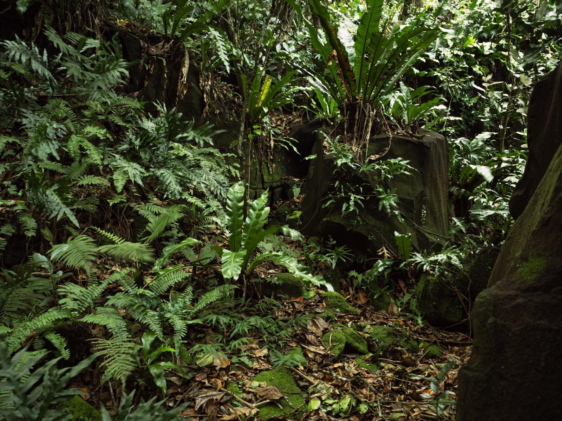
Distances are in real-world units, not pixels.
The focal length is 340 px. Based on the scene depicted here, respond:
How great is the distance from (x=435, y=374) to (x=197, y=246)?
235cm

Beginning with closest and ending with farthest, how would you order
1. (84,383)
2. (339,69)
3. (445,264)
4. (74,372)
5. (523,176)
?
(74,372) → (84,383) → (523,176) → (445,264) → (339,69)

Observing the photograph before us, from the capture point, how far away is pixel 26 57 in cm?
311

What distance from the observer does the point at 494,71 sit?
691cm

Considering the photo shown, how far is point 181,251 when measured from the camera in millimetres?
2949

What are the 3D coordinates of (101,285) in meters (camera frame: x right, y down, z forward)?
(-1.22, 0.51, 2.31)

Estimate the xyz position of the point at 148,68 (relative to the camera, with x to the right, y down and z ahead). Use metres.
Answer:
(-1.63, -1.75, 4.19)

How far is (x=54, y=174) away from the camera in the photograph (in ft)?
10.5

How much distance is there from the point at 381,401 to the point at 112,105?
3771 millimetres

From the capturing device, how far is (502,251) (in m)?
2.06

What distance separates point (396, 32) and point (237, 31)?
1.70 metres

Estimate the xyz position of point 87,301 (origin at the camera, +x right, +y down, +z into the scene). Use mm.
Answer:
(-1258, 594, 2219)

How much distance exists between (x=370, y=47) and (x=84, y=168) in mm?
3085

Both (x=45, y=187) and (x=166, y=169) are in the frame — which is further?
(x=166, y=169)

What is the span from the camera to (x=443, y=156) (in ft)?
14.7

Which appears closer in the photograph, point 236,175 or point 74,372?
point 74,372

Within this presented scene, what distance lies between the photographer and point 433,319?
126 inches

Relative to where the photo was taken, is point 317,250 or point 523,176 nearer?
point 523,176

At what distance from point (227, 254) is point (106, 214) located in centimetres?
137

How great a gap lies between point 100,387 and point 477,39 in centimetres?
779

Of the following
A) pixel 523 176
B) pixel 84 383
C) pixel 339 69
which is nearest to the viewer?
pixel 84 383

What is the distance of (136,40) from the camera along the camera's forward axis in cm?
428

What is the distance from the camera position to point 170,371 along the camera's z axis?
220 centimetres
